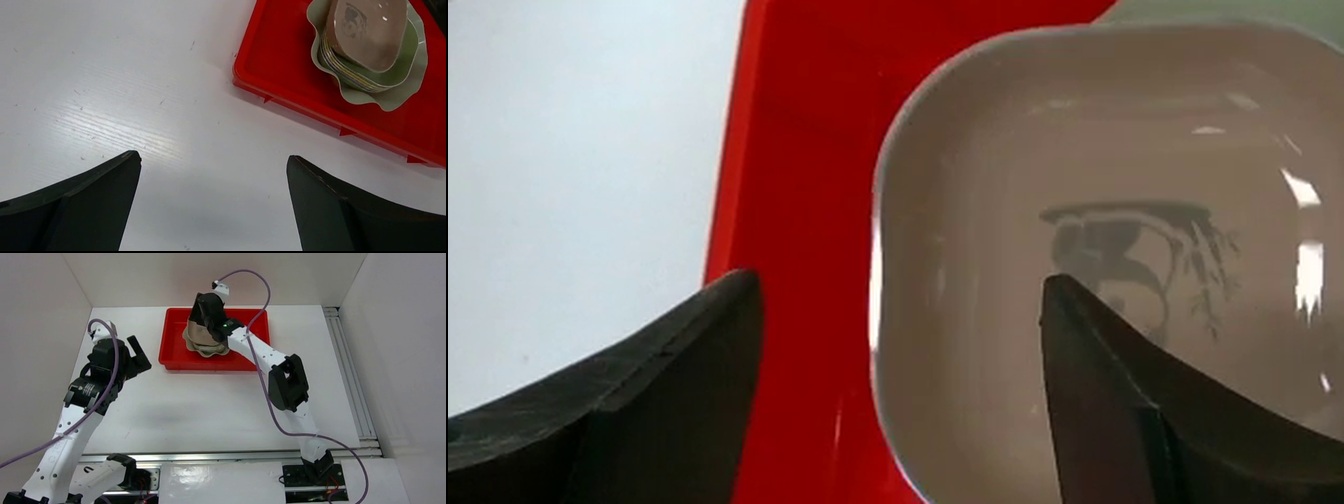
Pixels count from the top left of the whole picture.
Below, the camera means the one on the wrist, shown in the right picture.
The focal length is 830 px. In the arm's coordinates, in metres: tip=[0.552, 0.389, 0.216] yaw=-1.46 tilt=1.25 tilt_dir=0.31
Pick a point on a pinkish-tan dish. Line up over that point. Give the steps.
Pinkish-tan dish: at (1146, 257)
Spot straight below the gripper: (1174, 379)
Error right in the image ≈ 0.017 m (as if seen from straight overhead; perspective puts the point's pixel left of the landing spot)
Error up in the image ≈ 0.026 m
Image right, in the arm's axes = (cos(yaw), sin(yaw)) = (cos(-1.46), sin(-1.46)) = (0.111, -0.994)
Image up, in the arm's axes = (-sin(yaw), cos(yaw)) = (0.994, 0.111)
Move = error right × image right + error up × image up = 0.017 × (0.111, -0.994) + 0.026 × (0.994, 0.111) = (0.028, -0.014) m
Target = tip + move = (0.552, 0.389) + (0.028, -0.014) = (0.580, 0.375) m
Distance to move = √(0.028² + (-0.014)²) = 0.031 m
Lined up before moving (within 0.02 m)? 0.031 ≥ 0.02, so no
